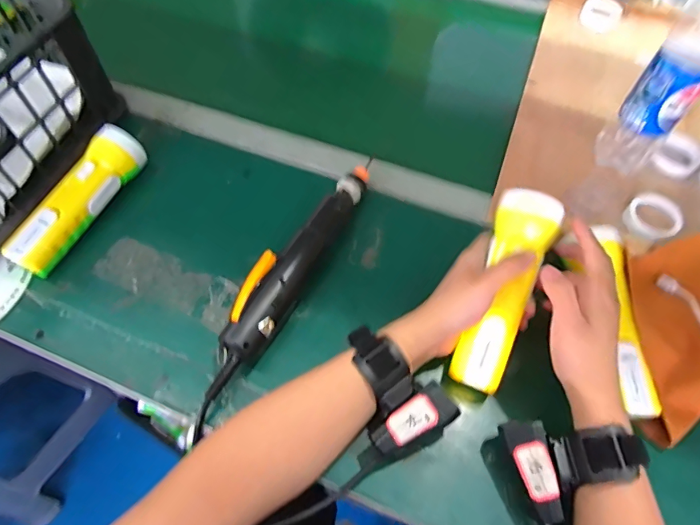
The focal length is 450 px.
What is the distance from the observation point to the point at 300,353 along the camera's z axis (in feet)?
1.386

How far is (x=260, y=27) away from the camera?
1.021 metres

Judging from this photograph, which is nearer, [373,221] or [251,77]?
[373,221]

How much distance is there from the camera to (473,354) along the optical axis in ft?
1.229

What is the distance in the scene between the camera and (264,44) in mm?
1046

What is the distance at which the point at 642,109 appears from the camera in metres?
0.454

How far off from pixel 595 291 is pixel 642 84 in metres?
0.246

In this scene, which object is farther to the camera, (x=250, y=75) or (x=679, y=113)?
(x=250, y=75)

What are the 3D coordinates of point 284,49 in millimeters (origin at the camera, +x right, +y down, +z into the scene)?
(-154, -504, 1061)

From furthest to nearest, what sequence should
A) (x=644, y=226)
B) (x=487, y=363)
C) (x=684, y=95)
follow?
(x=644, y=226) > (x=684, y=95) > (x=487, y=363)

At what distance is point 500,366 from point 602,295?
0.097 meters

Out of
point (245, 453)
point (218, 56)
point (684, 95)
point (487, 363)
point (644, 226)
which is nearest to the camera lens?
point (245, 453)

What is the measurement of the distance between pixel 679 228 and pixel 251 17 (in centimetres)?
93.0

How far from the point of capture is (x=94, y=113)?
1.837 feet

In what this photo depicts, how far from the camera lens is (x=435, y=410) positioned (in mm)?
347

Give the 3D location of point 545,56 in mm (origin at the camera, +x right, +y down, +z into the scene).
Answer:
(277, -291, 634)

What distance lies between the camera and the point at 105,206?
0.490 metres

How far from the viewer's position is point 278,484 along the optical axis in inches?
12.65

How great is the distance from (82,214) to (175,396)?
218 millimetres

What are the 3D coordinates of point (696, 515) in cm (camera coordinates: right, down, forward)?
(28.1, 20.5, 36.3)

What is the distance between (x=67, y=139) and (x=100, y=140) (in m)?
0.085

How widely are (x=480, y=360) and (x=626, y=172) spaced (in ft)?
1.051

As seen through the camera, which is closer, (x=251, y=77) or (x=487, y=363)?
(x=487, y=363)
